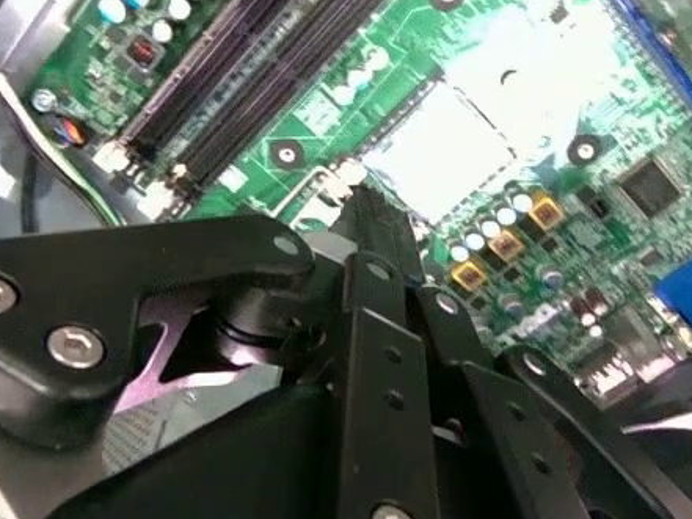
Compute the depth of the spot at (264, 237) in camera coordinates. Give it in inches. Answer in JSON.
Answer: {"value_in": 4.5}
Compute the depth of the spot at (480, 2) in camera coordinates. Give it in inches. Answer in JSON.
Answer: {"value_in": 7.8}
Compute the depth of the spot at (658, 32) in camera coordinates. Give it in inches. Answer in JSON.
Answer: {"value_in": 7.3}
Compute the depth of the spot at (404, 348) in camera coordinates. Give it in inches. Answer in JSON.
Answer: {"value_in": 3.8}
